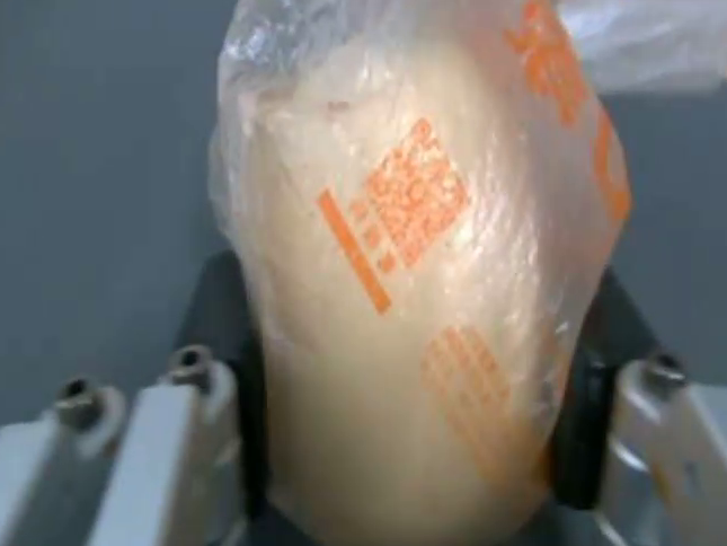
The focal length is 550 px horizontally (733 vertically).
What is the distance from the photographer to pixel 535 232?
0.088 m

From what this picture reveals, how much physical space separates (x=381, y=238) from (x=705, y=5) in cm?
19.9

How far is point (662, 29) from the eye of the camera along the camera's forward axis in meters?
0.203

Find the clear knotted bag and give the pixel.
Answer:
(423, 266)

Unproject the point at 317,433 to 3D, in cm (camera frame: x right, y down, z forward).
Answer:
(-0.8, 2.0, 9.4)

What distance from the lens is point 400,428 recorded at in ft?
0.297

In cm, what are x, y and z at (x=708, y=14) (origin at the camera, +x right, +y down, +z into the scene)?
(13.4, -7.5, 21.2)

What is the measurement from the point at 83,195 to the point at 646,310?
143 millimetres

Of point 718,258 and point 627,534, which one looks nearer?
point 627,534

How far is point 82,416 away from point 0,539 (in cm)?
2.1

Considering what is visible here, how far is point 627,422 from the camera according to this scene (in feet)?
0.287

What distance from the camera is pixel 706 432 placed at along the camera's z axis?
74mm

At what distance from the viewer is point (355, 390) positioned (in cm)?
9.0

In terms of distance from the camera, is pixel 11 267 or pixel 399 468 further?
pixel 11 267

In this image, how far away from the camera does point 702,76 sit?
0.192 meters

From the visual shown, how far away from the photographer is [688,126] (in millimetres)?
178

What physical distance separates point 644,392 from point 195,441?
2.67 inches
